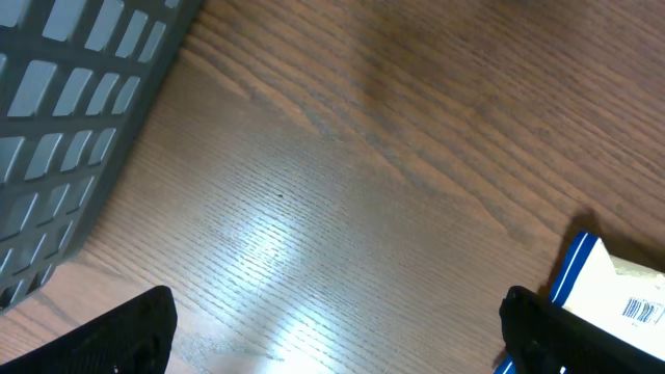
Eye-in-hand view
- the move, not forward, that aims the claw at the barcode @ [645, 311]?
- Shift 9 in right and 5 in down.
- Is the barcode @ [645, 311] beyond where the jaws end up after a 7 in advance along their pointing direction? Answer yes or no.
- no
